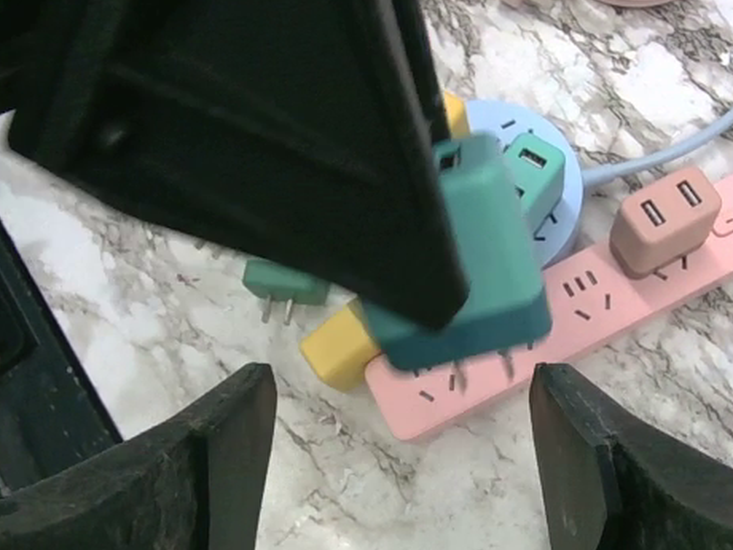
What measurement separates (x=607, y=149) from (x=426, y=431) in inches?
7.39

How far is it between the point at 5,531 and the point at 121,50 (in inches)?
2.87

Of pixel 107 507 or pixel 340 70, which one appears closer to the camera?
pixel 107 507

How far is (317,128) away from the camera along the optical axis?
0.123m

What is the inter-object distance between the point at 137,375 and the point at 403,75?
1.067 feet

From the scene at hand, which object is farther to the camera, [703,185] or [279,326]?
[279,326]

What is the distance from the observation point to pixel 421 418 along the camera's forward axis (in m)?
0.325

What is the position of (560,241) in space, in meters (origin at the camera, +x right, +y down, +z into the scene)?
(0.096, -0.017, 0.336)

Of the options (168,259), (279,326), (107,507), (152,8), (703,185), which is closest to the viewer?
(107,507)

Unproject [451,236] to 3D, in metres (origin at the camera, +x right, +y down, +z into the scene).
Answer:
(0.017, -0.008, 0.136)

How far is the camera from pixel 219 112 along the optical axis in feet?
0.389

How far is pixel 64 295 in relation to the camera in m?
0.429

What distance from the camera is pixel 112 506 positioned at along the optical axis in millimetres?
77

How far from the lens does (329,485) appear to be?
0.353m

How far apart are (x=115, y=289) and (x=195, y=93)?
0.330 metres

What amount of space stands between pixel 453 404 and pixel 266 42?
0.777ft

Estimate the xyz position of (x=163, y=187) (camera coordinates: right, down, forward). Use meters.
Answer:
(-0.036, -0.016, 0.128)

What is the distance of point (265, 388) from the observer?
0.140 m

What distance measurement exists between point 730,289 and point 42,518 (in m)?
0.343

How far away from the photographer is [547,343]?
0.322 meters

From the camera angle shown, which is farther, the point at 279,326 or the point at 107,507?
the point at 279,326

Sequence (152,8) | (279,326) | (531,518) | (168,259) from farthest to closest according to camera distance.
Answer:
(168,259) > (279,326) > (531,518) > (152,8)

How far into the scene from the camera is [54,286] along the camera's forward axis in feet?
1.420
